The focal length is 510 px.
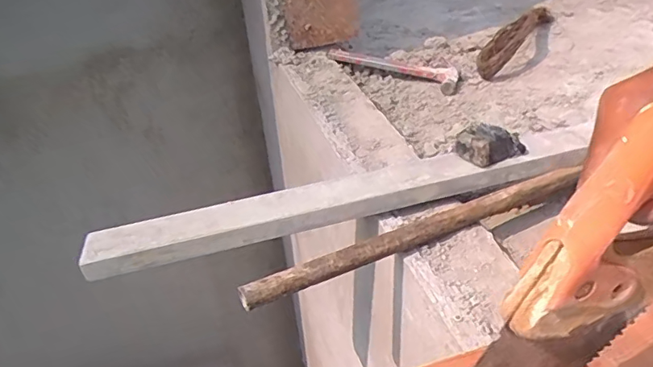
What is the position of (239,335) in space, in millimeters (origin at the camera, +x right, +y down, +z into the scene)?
(-374, 650, 2174)

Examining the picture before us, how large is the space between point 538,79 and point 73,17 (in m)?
0.985

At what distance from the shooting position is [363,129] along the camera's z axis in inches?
33.14

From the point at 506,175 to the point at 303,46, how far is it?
59.9 cm

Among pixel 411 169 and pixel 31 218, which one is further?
pixel 31 218

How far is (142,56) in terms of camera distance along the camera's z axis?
1355 millimetres

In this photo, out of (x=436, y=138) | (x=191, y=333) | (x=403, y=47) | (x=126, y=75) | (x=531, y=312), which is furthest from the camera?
(x=191, y=333)

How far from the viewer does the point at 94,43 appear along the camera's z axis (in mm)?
1212

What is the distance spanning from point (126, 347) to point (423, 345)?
1713 mm

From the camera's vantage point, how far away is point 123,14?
114.8cm

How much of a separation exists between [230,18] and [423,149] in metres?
0.779

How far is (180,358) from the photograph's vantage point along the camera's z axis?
2.083 metres

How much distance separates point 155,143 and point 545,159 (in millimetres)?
1333

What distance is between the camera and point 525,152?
69.0 cm

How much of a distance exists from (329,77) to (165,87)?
72.4cm

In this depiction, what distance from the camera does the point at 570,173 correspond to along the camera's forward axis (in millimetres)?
687

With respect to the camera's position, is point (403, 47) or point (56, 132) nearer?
point (403, 47)

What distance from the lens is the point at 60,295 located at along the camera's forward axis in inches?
71.91

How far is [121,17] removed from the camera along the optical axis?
1151mm

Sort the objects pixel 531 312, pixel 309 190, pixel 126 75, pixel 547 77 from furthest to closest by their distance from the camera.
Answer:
1. pixel 126 75
2. pixel 547 77
3. pixel 309 190
4. pixel 531 312

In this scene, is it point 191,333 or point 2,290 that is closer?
point 2,290

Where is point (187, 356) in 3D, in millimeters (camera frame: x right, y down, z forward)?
(-577, 717, 2106)

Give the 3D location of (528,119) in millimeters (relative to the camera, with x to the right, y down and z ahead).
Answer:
(368, -117, 926)
